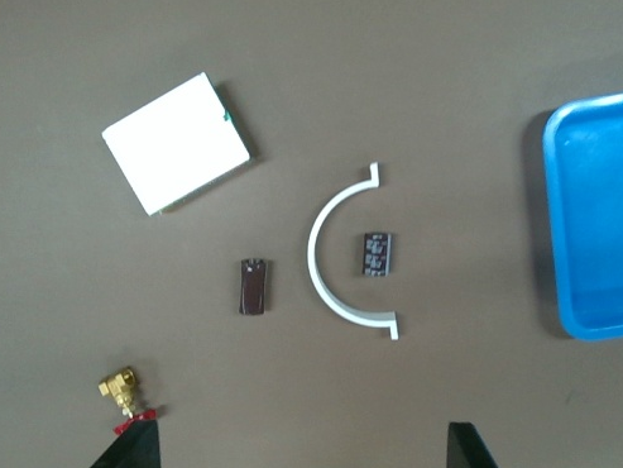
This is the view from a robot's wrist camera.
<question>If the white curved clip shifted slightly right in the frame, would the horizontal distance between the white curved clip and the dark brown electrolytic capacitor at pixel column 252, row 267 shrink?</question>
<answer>no</answer>
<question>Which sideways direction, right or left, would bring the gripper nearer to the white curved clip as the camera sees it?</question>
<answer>right</answer>
